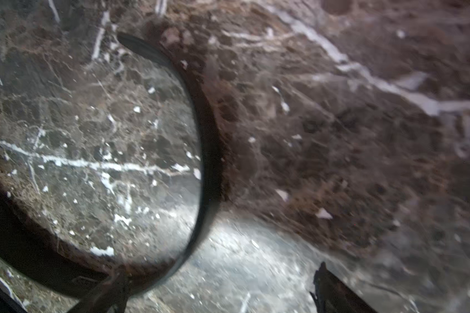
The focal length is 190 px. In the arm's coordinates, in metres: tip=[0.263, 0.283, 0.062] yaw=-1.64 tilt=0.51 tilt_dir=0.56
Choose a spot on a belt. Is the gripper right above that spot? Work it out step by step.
Belt: at (206, 144)
Spot straight below the gripper: (240, 239)
Gap right in the image ~ -0.022 m
Gap up in the image ~ 0.066 m
Image right, in the arm's axes = (cos(yaw), sin(yaw)) = (cos(-1.64), sin(-1.64)) = (-0.069, -0.998)
Image up, in the arm's axes = (-sin(yaw), cos(yaw)) = (0.998, -0.069)
Move = gap right * image right + gap up * image up = -0.022 * (-0.069, -0.998) + 0.066 * (0.998, -0.069) = (0.067, 0.017) m
New position = tip + move = (0.263, 0.283) + (0.067, 0.017) = (0.330, 0.300) m
Distance to move = sqrt(0.067**2 + 0.017**2) = 0.069 m
Lined up (within 0.02 m)? 0.069 >= 0.02, so no
